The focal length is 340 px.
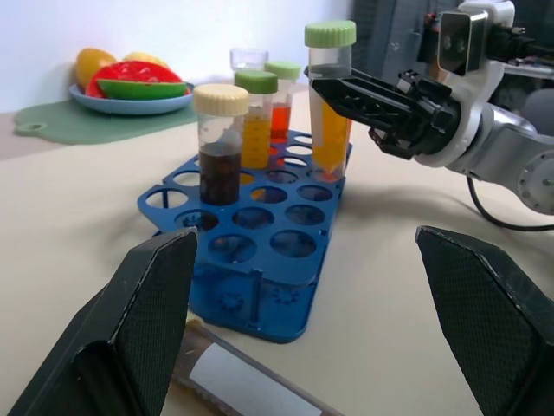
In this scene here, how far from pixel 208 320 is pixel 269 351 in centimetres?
4.0

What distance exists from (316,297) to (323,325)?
24 millimetres

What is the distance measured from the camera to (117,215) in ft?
0.963

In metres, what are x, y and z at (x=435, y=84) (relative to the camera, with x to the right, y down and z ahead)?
(0.122, -0.096, 0.261)

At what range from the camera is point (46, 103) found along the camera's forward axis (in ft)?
1.808

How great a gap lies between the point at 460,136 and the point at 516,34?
7.3cm

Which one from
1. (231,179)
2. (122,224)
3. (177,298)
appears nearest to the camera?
(177,298)

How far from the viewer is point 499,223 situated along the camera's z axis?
331 millimetres

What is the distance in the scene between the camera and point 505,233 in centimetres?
32.1

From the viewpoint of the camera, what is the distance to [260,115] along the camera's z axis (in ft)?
0.919

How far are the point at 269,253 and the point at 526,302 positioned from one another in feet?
0.470

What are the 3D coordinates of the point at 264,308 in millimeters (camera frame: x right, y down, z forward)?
(-7, 61, 211)

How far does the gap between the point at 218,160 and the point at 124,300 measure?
6.58 inches

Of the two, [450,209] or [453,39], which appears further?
[450,209]

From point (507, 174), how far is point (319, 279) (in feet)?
0.632

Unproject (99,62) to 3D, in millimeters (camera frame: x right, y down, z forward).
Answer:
(-283, -235, 547)

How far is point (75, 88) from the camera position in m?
0.551

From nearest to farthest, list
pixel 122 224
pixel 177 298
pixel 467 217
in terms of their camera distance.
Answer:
pixel 177 298 < pixel 122 224 < pixel 467 217

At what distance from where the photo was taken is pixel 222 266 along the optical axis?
0.604 feet

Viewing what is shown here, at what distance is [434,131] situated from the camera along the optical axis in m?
0.257

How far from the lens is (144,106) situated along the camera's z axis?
503 mm

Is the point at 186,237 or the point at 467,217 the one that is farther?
the point at 467,217

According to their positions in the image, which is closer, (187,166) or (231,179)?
(231,179)
